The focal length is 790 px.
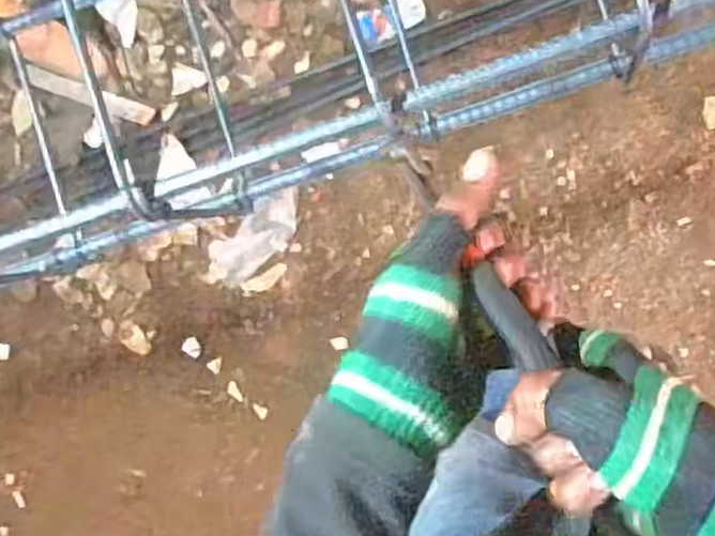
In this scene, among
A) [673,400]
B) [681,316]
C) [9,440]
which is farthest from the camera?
[9,440]

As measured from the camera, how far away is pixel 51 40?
141.0 centimetres

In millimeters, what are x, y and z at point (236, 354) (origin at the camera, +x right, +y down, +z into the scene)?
(-208, 155, 1468)

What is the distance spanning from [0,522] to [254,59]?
3.298 feet

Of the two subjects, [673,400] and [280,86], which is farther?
[280,86]

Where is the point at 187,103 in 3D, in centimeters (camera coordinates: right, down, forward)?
(-29.4, -29.7, 147.3)

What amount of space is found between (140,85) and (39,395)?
615 mm

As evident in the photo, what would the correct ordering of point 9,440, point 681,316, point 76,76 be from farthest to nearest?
point 9,440, point 76,76, point 681,316

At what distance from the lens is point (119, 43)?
1523 millimetres

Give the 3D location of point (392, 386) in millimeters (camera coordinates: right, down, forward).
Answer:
(18, 55, 369)

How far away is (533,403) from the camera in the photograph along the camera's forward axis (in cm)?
32.9

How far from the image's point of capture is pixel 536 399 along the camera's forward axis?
1.075ft

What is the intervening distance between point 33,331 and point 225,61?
618 millimetres

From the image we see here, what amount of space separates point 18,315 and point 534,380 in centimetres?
142.3

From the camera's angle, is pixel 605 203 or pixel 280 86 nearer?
pixel 605 203

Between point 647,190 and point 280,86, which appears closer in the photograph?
point 647,190

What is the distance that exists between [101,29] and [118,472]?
81.8cm

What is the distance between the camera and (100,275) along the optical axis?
59.88 inches

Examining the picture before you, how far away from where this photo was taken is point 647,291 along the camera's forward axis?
4.043ft

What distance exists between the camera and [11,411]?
1620mm

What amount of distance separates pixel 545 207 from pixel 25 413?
1.059 meters

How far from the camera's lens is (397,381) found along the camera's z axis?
36.9cm

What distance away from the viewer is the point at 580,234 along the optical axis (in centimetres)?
125.9
